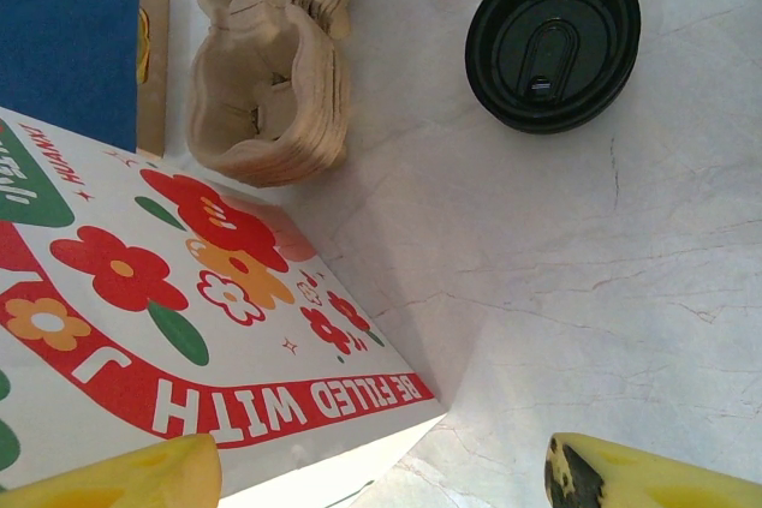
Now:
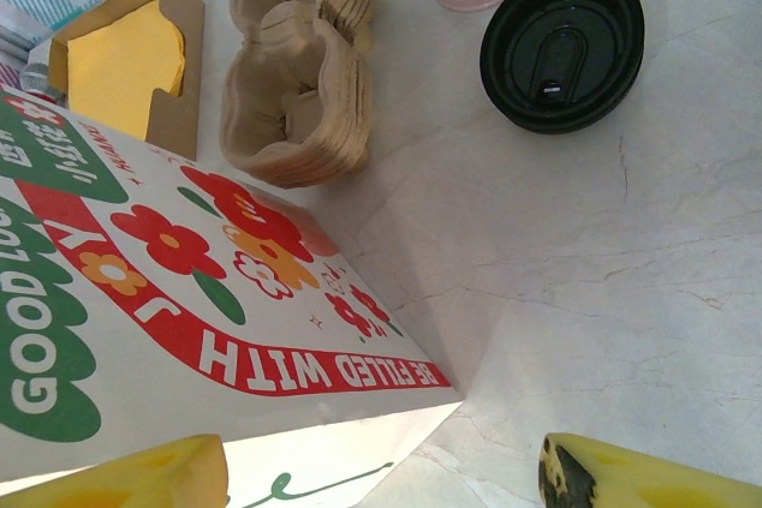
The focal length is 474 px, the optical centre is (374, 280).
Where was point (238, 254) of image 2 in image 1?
[203, 274]
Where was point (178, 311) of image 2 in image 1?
[128, 361]
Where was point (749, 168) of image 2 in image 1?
[744, 175]
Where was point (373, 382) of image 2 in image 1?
[352, 409]
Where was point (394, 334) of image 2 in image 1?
[375, 345]
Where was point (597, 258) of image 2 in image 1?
[586, 267]
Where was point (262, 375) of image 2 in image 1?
[228, 423]
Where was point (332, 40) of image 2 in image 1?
[306, 28]
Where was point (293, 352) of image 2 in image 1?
[264, 389]
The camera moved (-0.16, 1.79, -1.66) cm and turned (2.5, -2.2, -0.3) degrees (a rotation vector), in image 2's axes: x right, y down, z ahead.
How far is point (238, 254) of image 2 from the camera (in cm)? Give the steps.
Same point in image 1: (203, 274)
Lens distortion: small
Corrected for the turn = (203, 274) rotated by (-2.5, 2.2, 0.3) degrees = (223, 294)
Shift in y = 294 - 254 = 40 px
Pixels from centre = 294 - 280 = 14 px
Depth = (focal length * move down - pixels from centre * move ahead) / shift = (474 * 1.79 - 14 * (-1.66)) / 40 = (848.46 - (-23.24)) / 40 = 871.7 / 40 = 21.8 cm
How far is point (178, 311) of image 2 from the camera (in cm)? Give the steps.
Same point in image 1: (128, 361)
Lens distortion: small
Corrected for the turn = (128, 361) rotated by (-2.5, 2.2, 0.3) degrees = (148, 379)
Shift in y = 379 - 311 = 68 px
Pixels from centre = 379 - 280 = 99 px
Depth = (focal length * move down - pixels from centre * move ahead) / shift = (474 * 1.79 - 99 * (-1.66)) / 68 = (848.46 - (-164.34)) / 68 = 1012.8 / 68 = 14.9 cm
